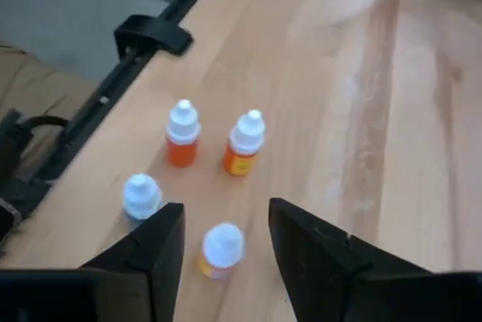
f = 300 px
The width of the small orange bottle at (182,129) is 1.8 cm.
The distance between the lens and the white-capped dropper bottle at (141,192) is 13.0 cm.
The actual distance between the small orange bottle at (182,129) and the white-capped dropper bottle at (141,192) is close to 4.4 cm.
